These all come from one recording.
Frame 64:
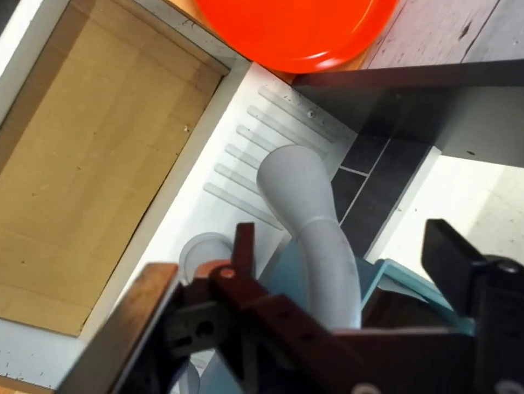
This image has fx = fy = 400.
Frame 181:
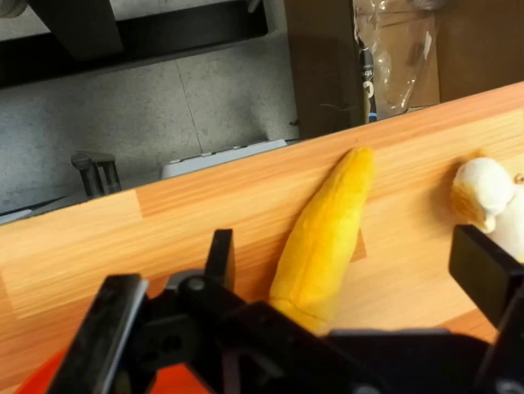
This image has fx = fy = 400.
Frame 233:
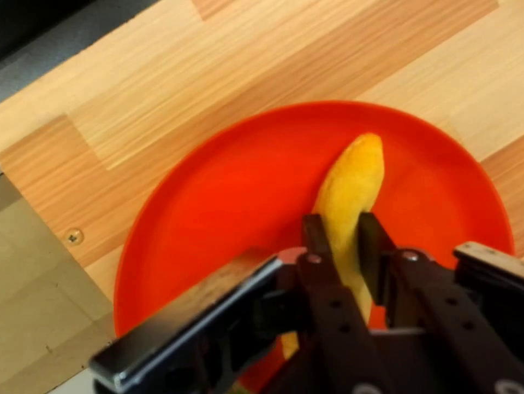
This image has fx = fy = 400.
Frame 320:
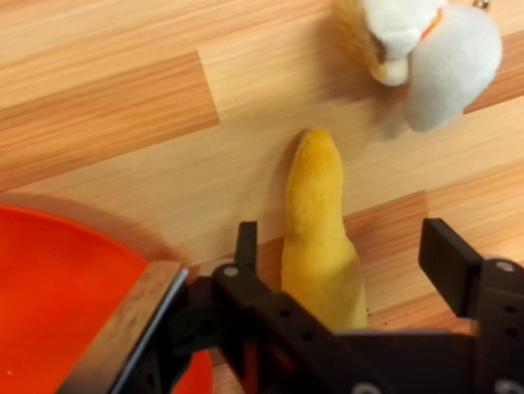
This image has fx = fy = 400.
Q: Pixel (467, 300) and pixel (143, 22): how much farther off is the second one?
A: approx. 2.3 centimeters
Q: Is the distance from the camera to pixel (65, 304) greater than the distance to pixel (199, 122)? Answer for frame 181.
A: no
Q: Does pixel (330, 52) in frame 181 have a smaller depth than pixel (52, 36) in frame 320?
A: no
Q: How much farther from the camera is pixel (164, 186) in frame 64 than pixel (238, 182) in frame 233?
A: 22.8 centimeters
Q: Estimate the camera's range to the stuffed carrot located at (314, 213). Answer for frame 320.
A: approx. 16.6 centimeters
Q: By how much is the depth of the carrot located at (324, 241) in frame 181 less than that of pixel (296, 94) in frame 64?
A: 13.4 centimeters
